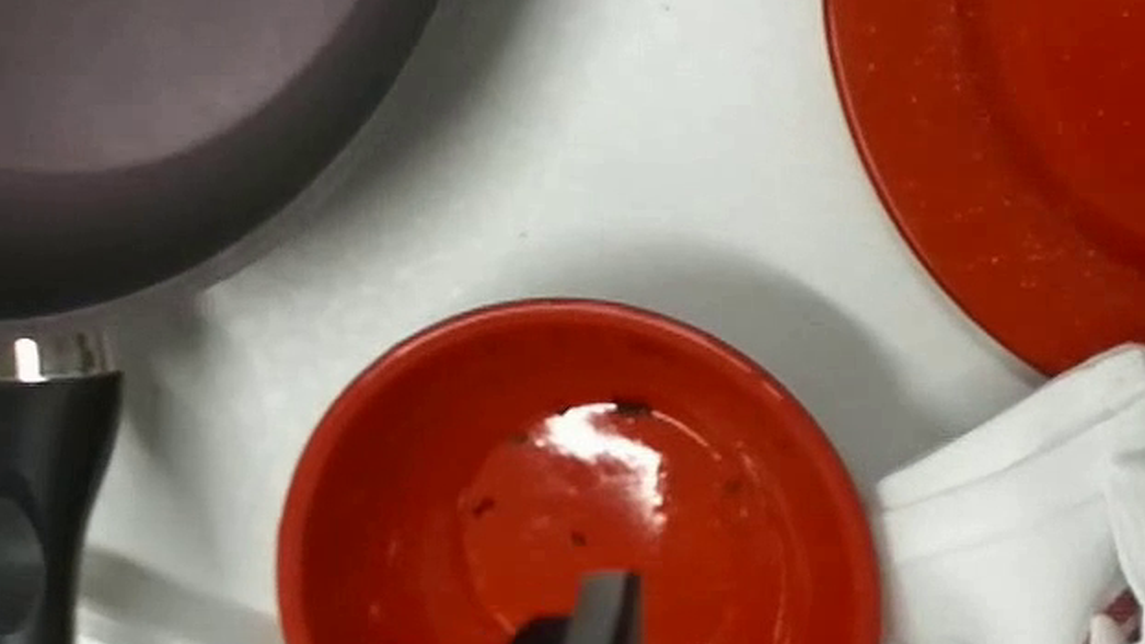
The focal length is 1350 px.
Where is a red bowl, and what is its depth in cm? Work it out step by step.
Location: (558, 442)
Edges: (280, 532), (878, 586)
Size in the image = √((878 - 280)² + (586 - 532)²) = 600 px
True size ≈ 16.3 cm
Distance = focal length · true size / size in the image = 1350 · 16.3 / 600 = 36.7 cm
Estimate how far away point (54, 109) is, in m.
0.398
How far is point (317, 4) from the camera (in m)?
0.381
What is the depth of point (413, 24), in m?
0.343
